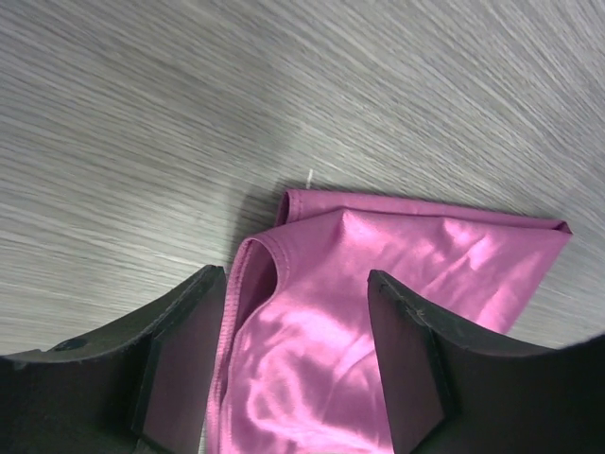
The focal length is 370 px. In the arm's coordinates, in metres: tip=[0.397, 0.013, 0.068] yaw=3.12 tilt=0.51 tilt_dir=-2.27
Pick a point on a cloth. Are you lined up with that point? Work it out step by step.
Cloth: pixel (337, 307)
Going straight down, the gripper lands at: (272, 236)
Error right in the picture ≈ 0.049 m
Error up in the picture ≈ -0.073 m
Picture right, in the arm's axes = (cos(yaw), sin(yaw)) = (cos(3.12), sin(3.12)) = (-1.000, 0.022)
Picture up, in the arm's axes = (-sin(yaw), cos(yaw)) = (-0.022, -1.000)
Move = error right * picture right + error up * picture up = 0.049 * (-1.000, 0.022) + (-0.073) * (-0.022, -1.000) = (-0.047, 0.074) m
New position = tip + move = (0.397, 0.013) + (-0.047, 0.074) = (0.350, 0.087) m
Distance to move = sqrt((-0.047)^2 + 0.074^2) = 0.088 m
Lined up (within 0.02 m)? 0.088 >= 0.02, so no
